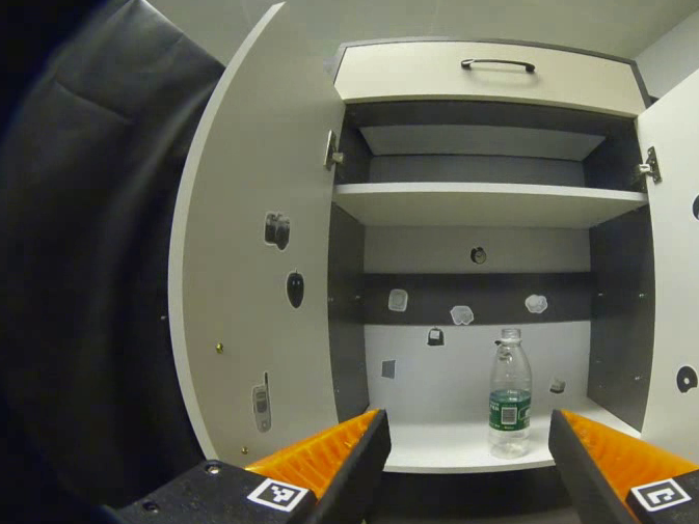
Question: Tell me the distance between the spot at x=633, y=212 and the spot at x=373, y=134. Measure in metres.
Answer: about 0.483m

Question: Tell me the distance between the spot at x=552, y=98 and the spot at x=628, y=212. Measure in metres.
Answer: about 0.248m

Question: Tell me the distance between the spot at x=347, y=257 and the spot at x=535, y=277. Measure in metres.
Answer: about 0.369m

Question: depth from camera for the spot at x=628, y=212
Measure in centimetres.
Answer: about 38.5cm

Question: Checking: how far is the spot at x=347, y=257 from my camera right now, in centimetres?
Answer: about 55.7cm

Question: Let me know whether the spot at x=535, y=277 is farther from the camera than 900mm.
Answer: no

